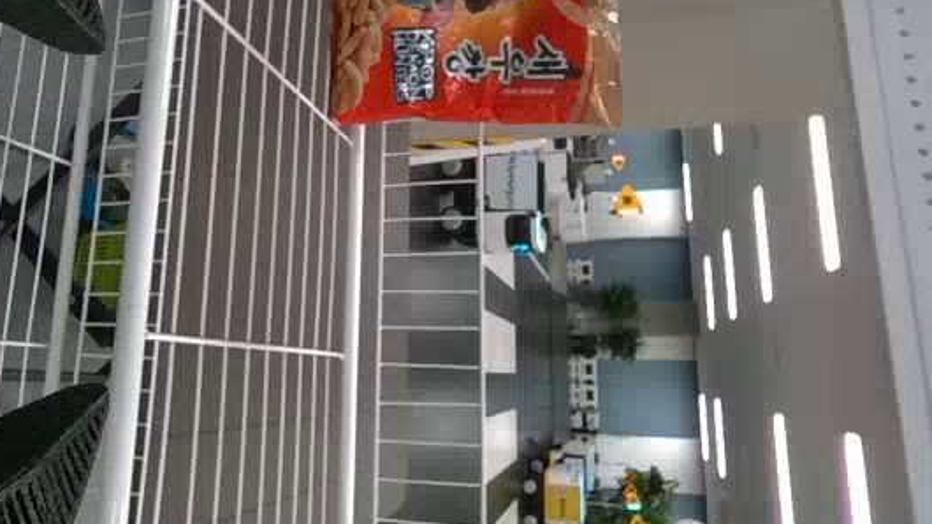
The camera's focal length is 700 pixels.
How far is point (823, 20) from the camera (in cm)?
151.2
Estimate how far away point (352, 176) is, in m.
0.547
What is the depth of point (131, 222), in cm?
29.1
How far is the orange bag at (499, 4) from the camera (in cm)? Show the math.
Actual span ~ 19.4 cm
Endpoints: (333, 3), (616, 5)
Span in pixels = sqrt((616 - 333)**2 + (5 - 3)**2) = 283 px
Distance = focal length * actual span / span in pixels = 700 * 19.4 / 283 = 48.0 cm
